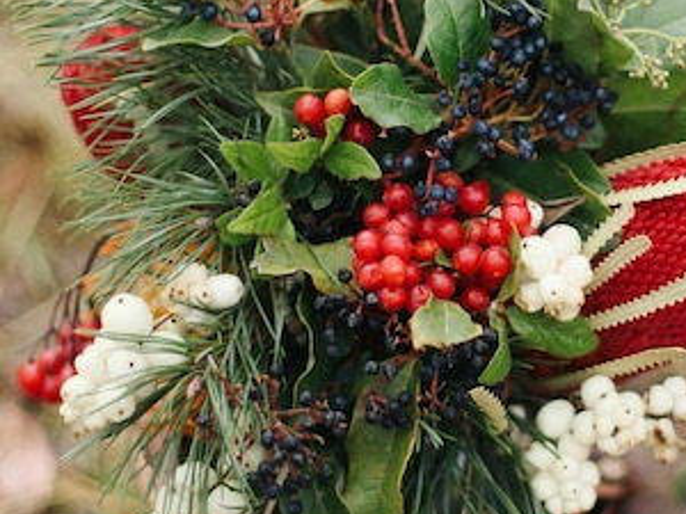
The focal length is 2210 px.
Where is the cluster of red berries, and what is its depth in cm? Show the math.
Pixel: (437, 245)
Edges: (355, 263), (531, 222)
Size in the image = sqrt((531 - 355)^2 + (263 - 222)^2) = 181 px
Physical size: about 6.4 cm
Depth = focal length * physical size / size in the image = 2210 * 6.4 / 181 = 78.1 cm
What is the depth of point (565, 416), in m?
0.81
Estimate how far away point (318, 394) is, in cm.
81.3
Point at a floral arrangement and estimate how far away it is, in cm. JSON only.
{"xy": [399, 222], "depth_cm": 78.8}
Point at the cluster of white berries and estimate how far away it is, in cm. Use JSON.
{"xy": [629, 430], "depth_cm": 80.1}
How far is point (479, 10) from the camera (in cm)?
80.7
